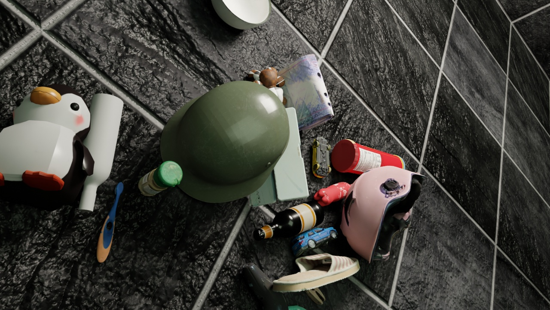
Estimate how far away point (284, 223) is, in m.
0.83
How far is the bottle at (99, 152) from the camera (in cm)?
65.5
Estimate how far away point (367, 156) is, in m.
1.03
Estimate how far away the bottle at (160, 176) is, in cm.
67.7
